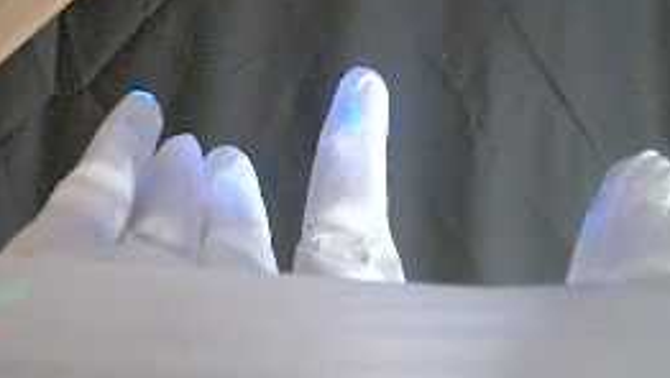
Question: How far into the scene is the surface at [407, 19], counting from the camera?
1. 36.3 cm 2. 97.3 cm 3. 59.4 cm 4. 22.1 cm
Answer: 3. 59.4 cm

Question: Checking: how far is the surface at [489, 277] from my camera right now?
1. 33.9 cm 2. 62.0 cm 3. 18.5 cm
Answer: 2. 62.0 cm

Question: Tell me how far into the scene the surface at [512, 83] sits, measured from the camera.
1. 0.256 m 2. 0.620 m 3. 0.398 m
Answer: 2. 0.620 m

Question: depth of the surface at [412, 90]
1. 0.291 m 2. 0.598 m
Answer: 2. 0.598 m

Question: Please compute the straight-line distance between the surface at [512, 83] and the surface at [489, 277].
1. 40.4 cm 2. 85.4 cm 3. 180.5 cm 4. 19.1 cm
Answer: 4. 19.1 cm

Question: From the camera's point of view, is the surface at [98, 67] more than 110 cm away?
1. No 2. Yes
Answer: 1. No

